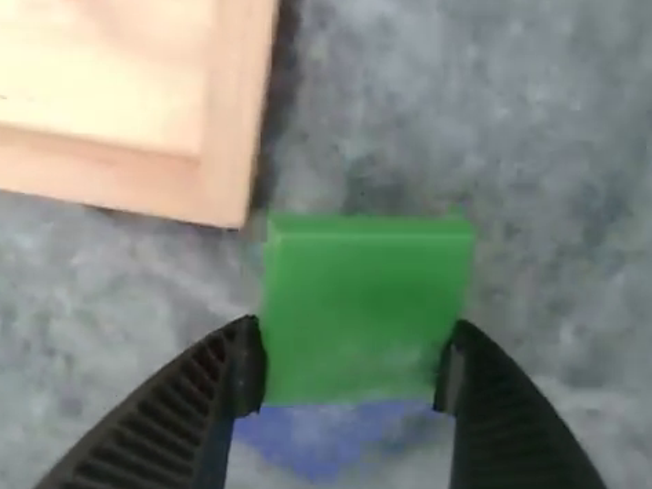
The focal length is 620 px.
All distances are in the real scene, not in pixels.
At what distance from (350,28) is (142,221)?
6.0cm

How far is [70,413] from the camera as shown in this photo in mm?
159

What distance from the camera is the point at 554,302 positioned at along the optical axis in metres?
0.15

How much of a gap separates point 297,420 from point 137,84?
0.290ft

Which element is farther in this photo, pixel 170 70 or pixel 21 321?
pixel 21 321

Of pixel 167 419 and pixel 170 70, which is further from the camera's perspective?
pixel 170 70

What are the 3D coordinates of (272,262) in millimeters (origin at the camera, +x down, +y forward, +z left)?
(3, 115, 10)

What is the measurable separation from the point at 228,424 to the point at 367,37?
7.6 cm

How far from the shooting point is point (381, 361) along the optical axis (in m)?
0.13

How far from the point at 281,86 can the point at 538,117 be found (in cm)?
5.2

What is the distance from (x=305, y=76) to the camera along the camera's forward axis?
0.12 meters

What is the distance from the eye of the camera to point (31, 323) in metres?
0.15

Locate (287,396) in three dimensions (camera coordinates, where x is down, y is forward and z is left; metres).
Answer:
(0.030, 0.126, 0.008)

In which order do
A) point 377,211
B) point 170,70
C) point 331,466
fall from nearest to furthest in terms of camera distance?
1. point 170,70
2. point 377,211
3. point 331,466

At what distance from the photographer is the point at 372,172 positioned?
133 millimetres

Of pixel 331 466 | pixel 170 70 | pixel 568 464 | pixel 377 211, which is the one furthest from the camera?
pixel 331 466

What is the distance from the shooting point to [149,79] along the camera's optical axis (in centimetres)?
11.8

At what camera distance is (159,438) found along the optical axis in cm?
9.2

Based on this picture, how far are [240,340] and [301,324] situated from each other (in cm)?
1.2

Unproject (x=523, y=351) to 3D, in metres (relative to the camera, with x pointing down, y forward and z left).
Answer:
(0.026, 0.153, -0.047)

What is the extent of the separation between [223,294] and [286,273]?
1.36 inches

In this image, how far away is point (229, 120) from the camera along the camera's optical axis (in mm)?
118
